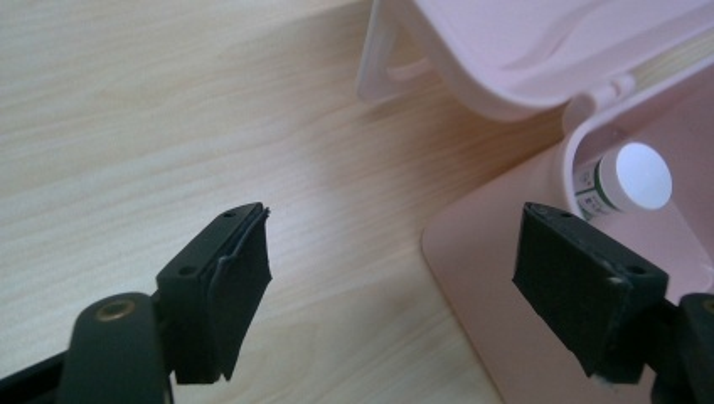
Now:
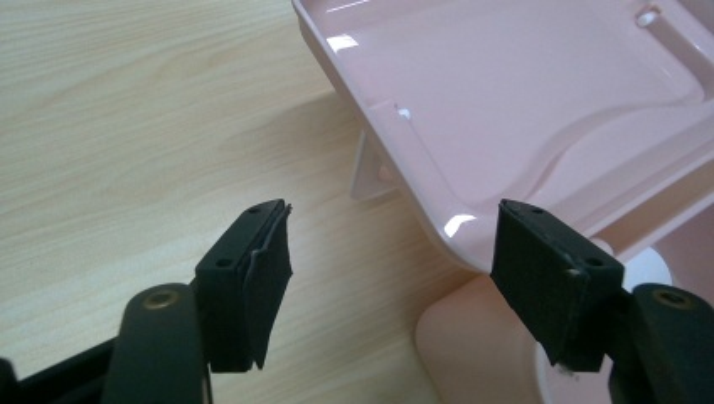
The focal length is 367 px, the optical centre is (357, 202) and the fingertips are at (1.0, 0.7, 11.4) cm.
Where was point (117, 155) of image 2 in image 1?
[110, 59]
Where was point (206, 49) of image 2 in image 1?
out of view
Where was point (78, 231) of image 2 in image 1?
[72, 133]
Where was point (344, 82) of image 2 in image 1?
out of view
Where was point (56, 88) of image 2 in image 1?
out of view
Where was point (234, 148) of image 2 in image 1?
[234, 58]
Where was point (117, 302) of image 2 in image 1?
[116, 204]
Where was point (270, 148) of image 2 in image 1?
[271, 59]
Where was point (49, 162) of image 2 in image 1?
[37, 62]
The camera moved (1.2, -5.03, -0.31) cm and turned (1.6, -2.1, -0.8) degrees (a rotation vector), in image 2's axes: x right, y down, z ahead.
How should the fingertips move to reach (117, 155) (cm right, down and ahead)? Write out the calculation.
Match in image 1: (110, 59)
Lens distortion: small
Without the rotation = (110, 59) rotated by (-1.6, 2.1, 0.8) degrees = (133, 71)
Shift in y = 71 - 155 = -84 px
Pixels from centre = 71 - 202 = -131 px
Depth = (focal length · move down - pixels from centre · move ahead) / shift = (367 · (-5.03) - (-131) · (-0.31)) / (-84) = (-1846.01 - 40.61) / (-84) = -1886.62 / (-84) = 22.5 cm
Right of the camera ≈ -14.9 cm
Down from the camera ≈ -2.9 cm
Offset = (right, down, depth) - fingertips = (-14.9, -2.9, 22.5) - (1.0, 0.7, 11.4) = (-15.9, -3.6, 11.1) cm
Would closing now pinch that exact spot? no
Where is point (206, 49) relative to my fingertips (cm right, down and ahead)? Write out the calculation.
Match in image 1: out of view, so can't triangulate
Depth by eye ≈ 25.0 cm
Right of the camera = (x - centre x) · depth / focal length = (206 - 357) · 25.0 / 367 = -10.3 cm
Down from the camera = (y - centre y) · depth / focal length = (49 - 202) · 25.0 / 367 = -10.4 cm
Offset = (right, down, depth) - fingertips = (-10.3, -10.4, 25.0) - (1.0, 0.7, 11.4) = (-11.3, -11.1, 13.6) cm
Would closing now pinch that exact spot? no
